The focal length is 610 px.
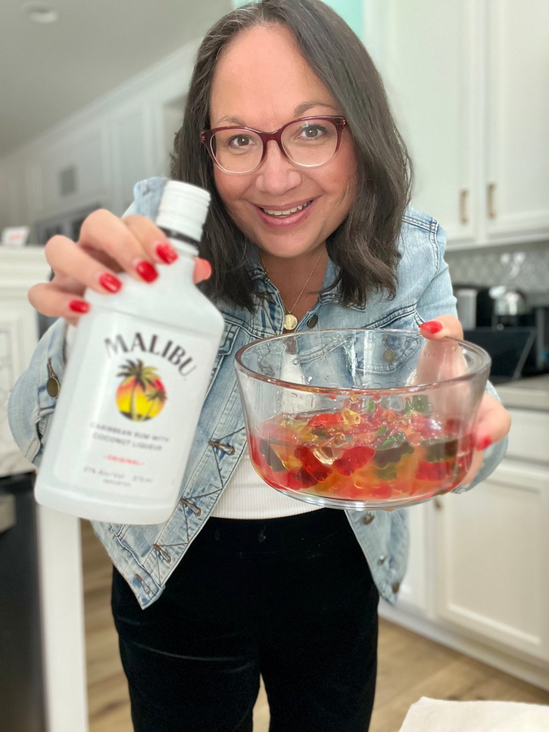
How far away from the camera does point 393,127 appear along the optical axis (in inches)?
28.5

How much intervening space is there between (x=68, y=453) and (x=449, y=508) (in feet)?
5.10

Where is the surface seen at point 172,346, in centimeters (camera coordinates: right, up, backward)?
(-7, 1, -41)

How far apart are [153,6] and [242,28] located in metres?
2.82

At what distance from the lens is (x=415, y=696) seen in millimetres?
1669

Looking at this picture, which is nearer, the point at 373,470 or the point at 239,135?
the point at 373,470

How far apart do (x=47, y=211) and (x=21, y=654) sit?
4474 millimetres

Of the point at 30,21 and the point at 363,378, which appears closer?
the point at 363,378

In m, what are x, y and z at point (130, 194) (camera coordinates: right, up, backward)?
(-0.94, 1.12, -4.00)

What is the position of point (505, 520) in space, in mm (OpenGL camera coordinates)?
(622, -417, -1653)

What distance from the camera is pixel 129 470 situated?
1.34 ft

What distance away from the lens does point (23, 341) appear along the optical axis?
1.05m

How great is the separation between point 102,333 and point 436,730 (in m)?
0.43

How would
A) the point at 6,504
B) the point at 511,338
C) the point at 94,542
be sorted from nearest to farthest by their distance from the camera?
the point at 6,504, the point at 511,338, the point at 94,542

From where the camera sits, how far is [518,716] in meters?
0.51

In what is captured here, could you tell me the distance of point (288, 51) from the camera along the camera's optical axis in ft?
1.98

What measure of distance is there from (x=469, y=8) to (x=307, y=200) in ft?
5.30

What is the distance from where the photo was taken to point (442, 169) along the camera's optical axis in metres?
2.03

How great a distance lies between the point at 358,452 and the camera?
18.9 inches

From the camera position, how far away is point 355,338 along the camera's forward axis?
668 millimetres

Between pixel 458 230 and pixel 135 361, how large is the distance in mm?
1843

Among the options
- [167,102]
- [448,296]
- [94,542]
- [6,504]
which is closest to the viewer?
[448,296]
